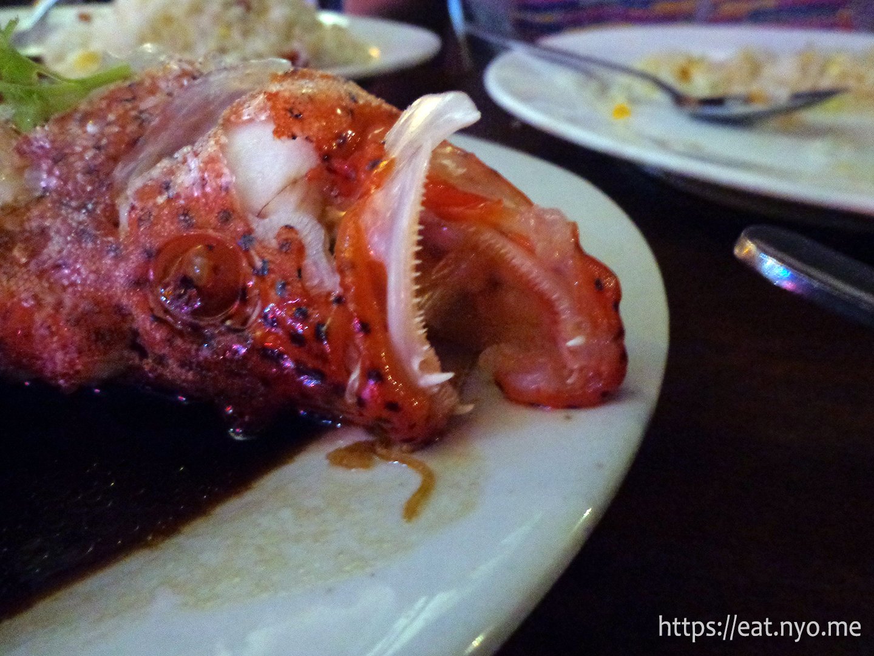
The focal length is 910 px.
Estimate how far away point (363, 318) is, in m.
0.171
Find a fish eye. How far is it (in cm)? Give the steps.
Pixel: (202, 280)
Endpoints: (154, 260), (252, 300)
Size in the image = √((252 - 154)² + (300 - 260)²) = 106 px
True size ≈ 2.1 cm
Distance = focal length × true size / size in the image = 910 × 2.1 / 106 = 18.0 cm
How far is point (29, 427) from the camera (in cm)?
20.5
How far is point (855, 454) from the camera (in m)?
0.207
